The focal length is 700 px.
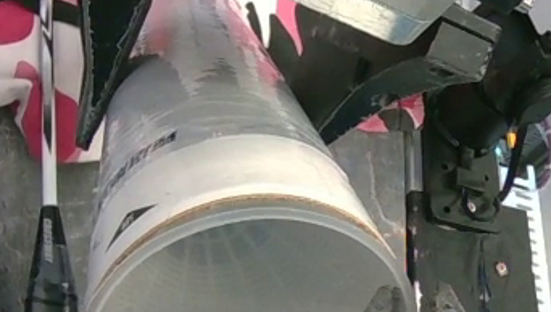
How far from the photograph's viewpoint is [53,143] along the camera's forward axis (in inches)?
17.12

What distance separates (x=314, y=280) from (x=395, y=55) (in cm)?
9.1

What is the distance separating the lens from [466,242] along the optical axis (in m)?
0.533

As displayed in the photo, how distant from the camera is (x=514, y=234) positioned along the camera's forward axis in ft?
1.826

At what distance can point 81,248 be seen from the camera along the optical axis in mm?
437

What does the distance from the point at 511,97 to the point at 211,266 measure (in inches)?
15.11

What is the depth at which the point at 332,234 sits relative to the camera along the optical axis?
5.73 inches

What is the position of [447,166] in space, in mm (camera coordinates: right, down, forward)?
(140, 8, 555)

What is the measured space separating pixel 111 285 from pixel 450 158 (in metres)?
0.461

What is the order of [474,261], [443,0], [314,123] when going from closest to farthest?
[443,0], [314,123], [474,261]

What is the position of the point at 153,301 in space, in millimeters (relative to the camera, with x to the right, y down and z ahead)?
(-24, 30, 149)

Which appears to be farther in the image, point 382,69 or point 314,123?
point 314,123

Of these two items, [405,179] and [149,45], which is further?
[405,179]

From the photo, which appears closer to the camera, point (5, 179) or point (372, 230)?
point (372, 230)

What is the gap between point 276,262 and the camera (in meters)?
0.155

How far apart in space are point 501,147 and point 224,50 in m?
0.423

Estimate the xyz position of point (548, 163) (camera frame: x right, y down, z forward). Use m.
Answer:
(0.249, 0.005, 0.607)

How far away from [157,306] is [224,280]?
0.015 meters

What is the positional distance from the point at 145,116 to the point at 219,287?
5.8 cm

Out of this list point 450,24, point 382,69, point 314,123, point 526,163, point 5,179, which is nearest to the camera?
point 450,24

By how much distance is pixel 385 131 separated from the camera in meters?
0.563

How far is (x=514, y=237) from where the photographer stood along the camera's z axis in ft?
1.817

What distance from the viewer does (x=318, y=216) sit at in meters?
0.137
